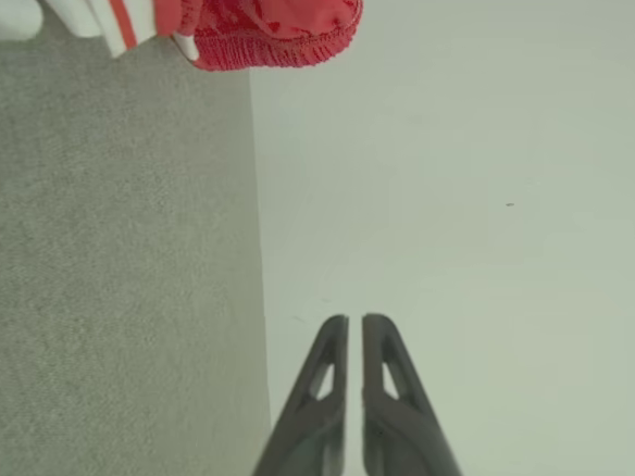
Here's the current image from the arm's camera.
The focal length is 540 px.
Of the two, the surface at column 204, row 458 and the surface at column 91, row 403, which is closest to the camera? Answer in a sentence.
Of the surface at column 204, row 458 and the surface at column 91, row 403, the one in front from the camera's view is the surface at column 91, row 403.

If you stretched a string from the surface at column 593, row 94 straight to the surface at column 509, row 283, how long would it be (inches)? Answer in a sentence.
The Euclidean distance from the surface at column 593, row 94 to the surface at column 509, row 283 measures 8.7in.

Is distance camera to the surface at column 597, row 98 smaller than 39in? True or false?
true

